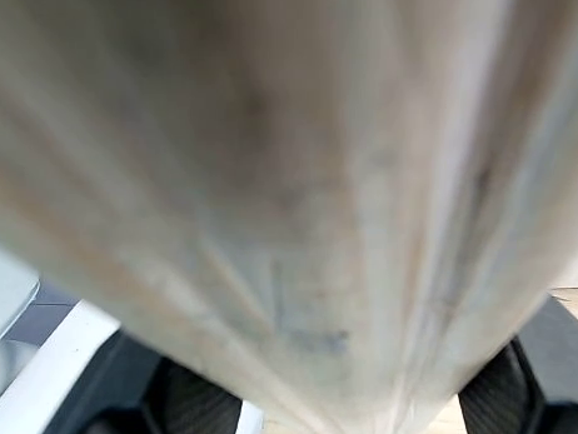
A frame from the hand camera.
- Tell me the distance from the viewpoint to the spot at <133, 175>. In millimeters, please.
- 65 millimeters.
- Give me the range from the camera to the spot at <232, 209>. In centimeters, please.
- 6.4 centimeters.
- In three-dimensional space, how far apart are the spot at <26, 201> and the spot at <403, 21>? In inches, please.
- 2.6 inches.
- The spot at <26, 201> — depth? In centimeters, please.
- 6.8 centimeters.
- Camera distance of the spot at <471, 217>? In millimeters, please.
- 58 millimeters.
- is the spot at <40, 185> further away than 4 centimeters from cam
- Yes.
